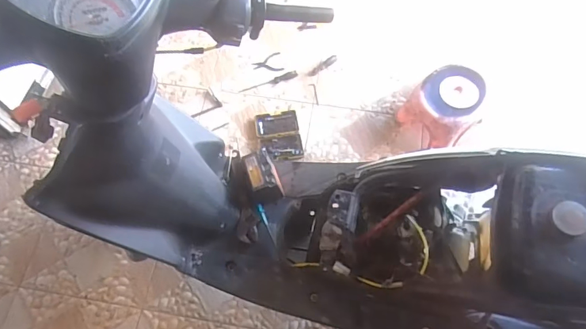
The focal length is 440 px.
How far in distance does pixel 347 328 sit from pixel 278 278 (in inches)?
8.59

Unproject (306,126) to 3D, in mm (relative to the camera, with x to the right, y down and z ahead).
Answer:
(48, -136, 1559)

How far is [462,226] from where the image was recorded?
1.03 m

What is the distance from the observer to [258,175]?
112.0cm

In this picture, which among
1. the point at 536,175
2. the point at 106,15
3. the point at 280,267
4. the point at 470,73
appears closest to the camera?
the point at 106,15

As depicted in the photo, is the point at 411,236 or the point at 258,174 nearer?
the point at 411,236

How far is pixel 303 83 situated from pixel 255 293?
80.7 centimetres

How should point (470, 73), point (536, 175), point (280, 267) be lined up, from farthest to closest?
1. point (470, 73)
2. point (280, 267)
3. point (536, 175)

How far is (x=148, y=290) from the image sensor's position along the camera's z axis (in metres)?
1.33

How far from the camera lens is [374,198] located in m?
0.96

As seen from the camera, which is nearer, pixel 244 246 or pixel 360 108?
pixel 244 246

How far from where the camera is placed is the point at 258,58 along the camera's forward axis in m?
1.68

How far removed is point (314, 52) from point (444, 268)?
39.99 inches

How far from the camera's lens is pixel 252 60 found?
1.67 meters

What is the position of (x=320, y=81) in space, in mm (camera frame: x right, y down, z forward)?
(101, -309, 1632)

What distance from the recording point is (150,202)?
920 millimetres

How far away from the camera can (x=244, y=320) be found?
4.261ft

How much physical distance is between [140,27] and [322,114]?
107.6 centimetres

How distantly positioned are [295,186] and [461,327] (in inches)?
21.28

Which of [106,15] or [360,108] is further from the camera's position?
[360,108]

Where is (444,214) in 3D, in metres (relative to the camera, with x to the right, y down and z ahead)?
(0.339, 0.112, 0.988)

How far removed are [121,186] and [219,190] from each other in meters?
0.29

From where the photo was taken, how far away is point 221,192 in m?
1.10
